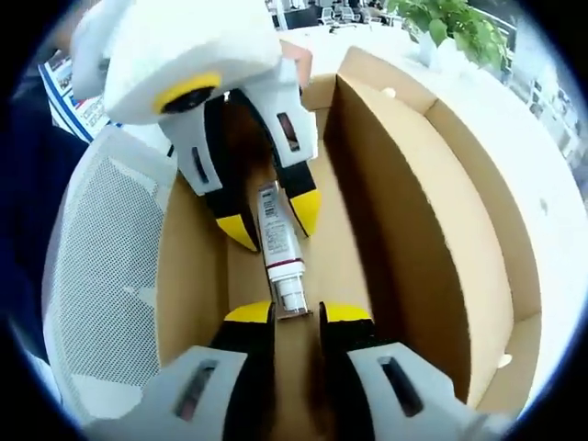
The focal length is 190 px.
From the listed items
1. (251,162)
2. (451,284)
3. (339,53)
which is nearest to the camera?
(451,284)

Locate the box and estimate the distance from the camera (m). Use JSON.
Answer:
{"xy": [441, 239], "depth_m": 0.072}

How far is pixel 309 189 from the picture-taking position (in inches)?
5.03

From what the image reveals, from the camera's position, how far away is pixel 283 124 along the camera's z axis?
103mm

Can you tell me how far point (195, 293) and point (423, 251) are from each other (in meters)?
0.150

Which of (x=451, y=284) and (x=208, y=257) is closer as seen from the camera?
(x=451, y=284)

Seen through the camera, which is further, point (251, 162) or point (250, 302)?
point (251, 162)

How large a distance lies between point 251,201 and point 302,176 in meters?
0.092

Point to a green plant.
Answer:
[450, 23]

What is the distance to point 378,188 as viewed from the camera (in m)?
0.138

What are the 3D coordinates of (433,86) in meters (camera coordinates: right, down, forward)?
(0.311, -0.294, 0.274)

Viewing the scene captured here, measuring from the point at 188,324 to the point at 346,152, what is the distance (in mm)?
211

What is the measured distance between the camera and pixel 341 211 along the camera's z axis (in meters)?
0.182

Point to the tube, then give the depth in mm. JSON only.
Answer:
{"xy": [276, 241], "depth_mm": 144}

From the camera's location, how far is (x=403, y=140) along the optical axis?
106 millimetres

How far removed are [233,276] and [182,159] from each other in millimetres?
114

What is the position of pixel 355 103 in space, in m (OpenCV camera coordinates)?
(0.052, -0.099, 0.141)

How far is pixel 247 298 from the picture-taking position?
159 mm

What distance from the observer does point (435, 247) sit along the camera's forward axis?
0.253 ft

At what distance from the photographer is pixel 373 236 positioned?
0.523ft
